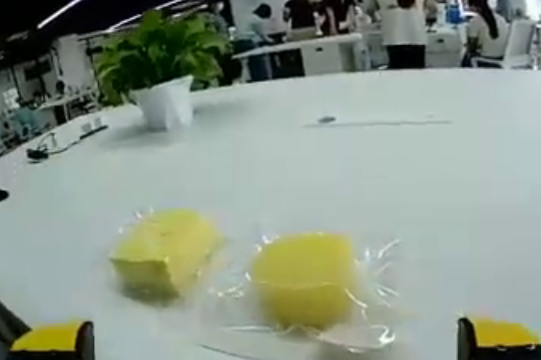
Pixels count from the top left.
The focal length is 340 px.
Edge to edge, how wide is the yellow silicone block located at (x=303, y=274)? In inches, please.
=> approx. 2.9 in
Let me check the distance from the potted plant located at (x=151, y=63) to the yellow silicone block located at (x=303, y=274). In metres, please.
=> approx. 0.718 m
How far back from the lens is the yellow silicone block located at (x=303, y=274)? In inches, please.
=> approx. 9.2 in
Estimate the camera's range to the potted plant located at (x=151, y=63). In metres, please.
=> approx. 0.766 m
